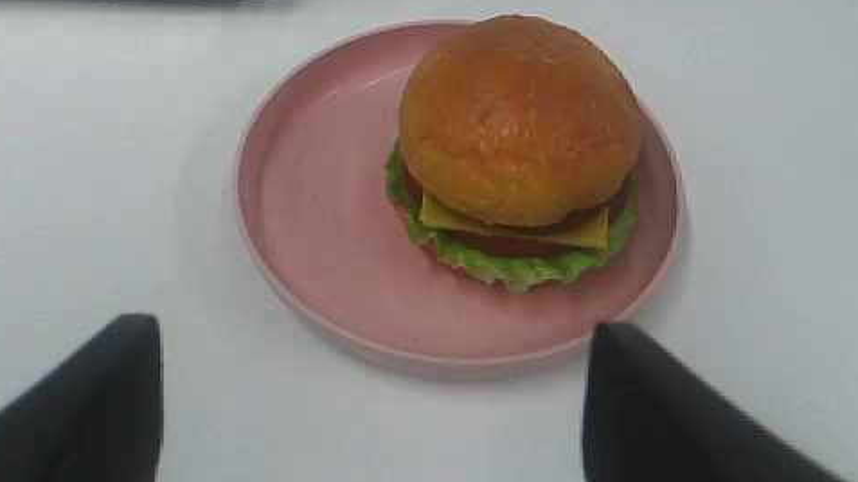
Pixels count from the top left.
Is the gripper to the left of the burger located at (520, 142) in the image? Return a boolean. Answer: true
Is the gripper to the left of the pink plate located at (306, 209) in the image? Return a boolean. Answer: false
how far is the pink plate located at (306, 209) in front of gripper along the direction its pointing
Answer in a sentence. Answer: In the gripper's forward direction, the gap from the tips to the pink plate located at (306, 209) measures 29.6 centimetres.
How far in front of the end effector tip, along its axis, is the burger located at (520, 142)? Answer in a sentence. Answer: For the fingertips to be even with the burger located at (520, 142), the arm must advance 22.0 centimetres.
